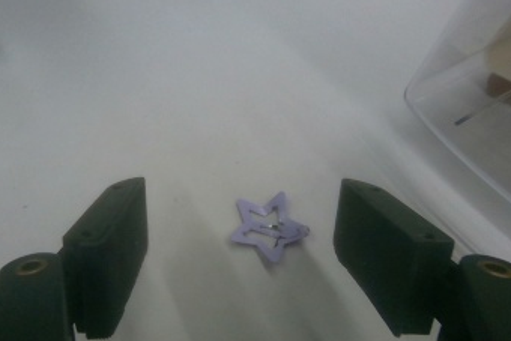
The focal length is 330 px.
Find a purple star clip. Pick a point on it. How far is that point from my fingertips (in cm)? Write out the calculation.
Where the fingertips would meet: pixel (238, 196), depth ≈ 11.2 cm
Purple star clip: pixel (287, 230), depth ≈ 12.8 cm
Forward = object depth − fingertip depth = 12.8 − 11.2 = 1.6 cm
Right of the fingertips ≈ 2.1 cm
Down from the fingertips ≈ 1.4 cm
Distance = √(forward² + right² + down²) = √(1.6² + 2.1² + 1.4²) = 3.0 cm
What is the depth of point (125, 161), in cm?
14.4
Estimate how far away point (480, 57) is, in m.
0.188
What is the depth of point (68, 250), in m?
0.061
